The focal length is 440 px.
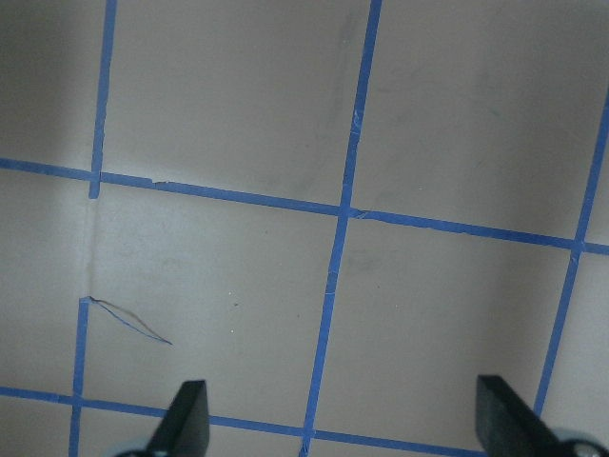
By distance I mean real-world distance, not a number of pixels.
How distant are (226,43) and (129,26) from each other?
9.2 cm

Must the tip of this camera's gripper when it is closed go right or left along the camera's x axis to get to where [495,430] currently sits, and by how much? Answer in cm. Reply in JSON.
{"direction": "right", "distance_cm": 4.4}

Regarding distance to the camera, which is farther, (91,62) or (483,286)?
(483,286)

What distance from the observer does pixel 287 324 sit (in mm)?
458

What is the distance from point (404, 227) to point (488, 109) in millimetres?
139

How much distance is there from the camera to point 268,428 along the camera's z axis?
47.5 centimetres

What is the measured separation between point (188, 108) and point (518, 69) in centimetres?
31.7

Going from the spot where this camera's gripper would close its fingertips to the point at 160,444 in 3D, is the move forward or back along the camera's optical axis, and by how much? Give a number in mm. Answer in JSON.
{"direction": "back", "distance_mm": 50}

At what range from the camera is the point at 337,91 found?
42.3cm

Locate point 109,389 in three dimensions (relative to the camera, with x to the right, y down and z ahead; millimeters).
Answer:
(-208, 171, 467)

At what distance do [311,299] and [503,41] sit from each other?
0.311 meters

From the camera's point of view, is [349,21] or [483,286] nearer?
[349,21]

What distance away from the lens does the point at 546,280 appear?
1.485 ft

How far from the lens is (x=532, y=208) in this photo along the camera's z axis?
441 mm

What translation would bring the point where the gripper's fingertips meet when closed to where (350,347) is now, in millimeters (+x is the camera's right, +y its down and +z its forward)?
(34, 66, 301)

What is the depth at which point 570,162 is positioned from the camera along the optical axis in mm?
435

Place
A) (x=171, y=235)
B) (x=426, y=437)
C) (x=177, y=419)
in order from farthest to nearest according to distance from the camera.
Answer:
1. (x=426, y=437)
2. (x=171, y=235)
3. (x=177, y=419)

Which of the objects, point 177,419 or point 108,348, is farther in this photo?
point 108,348

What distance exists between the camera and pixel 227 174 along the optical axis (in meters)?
0.434

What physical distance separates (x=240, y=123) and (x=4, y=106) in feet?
0.746

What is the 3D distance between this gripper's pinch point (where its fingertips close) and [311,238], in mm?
288

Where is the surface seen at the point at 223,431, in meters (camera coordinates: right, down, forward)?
(-0.089, 0.218, 0.475)

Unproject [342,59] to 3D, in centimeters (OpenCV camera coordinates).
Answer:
(3.4, -16.0, 41.9)

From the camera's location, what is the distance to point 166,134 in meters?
0.428

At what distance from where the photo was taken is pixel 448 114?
0.427m

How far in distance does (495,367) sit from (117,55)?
0.491m

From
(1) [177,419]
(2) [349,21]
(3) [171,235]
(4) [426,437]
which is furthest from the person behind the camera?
(4) [426,437]
